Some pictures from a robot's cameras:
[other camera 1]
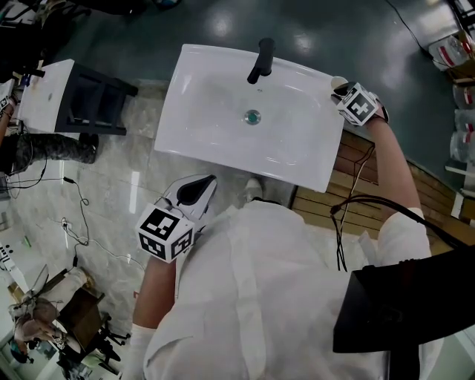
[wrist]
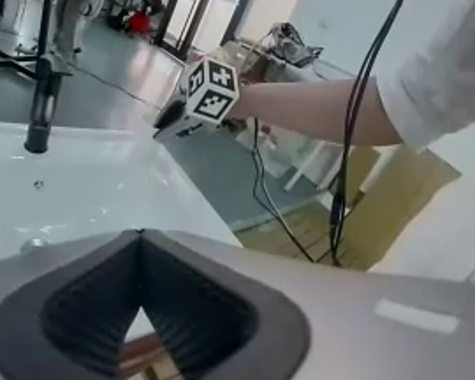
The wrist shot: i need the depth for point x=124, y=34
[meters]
I'd say 3.08 m.
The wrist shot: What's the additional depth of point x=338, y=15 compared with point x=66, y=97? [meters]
About 0.60 m.
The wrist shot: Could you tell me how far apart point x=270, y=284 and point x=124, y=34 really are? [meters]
Roughly 4.03 m in a straight line.
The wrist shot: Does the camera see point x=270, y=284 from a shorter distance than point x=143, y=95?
Yes
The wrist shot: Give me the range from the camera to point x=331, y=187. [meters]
Somewhere near 2.17 m.
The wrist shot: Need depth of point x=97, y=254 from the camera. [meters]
Around 0.09 m.
